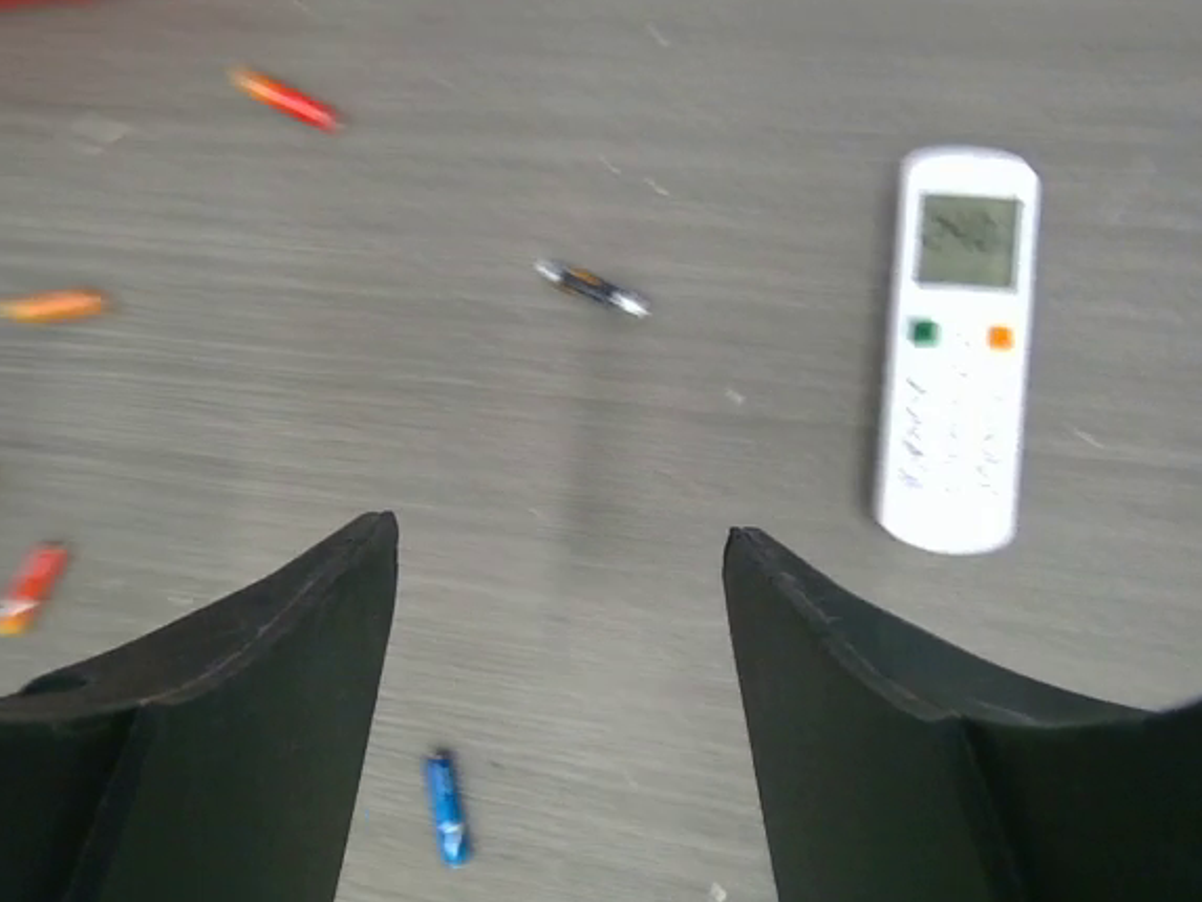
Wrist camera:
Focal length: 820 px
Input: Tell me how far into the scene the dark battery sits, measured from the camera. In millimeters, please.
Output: 324 mm from the camera.
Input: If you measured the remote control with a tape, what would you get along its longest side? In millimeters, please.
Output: Probably 153 mm.
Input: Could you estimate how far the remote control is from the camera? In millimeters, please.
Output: Somewhere near 297 mm.
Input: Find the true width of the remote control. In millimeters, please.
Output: Looks like 49 mm.
